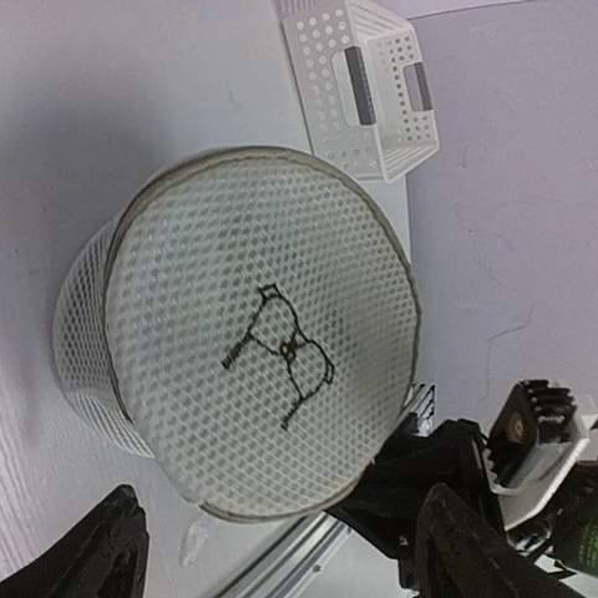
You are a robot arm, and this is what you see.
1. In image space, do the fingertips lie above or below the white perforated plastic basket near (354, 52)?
Below.
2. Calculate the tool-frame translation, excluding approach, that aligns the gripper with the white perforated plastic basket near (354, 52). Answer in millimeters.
Right: 66 mm, up: 140 mm.
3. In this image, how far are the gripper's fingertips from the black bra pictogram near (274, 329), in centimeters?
8 cm.
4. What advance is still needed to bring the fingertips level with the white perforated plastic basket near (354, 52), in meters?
0.36 m.
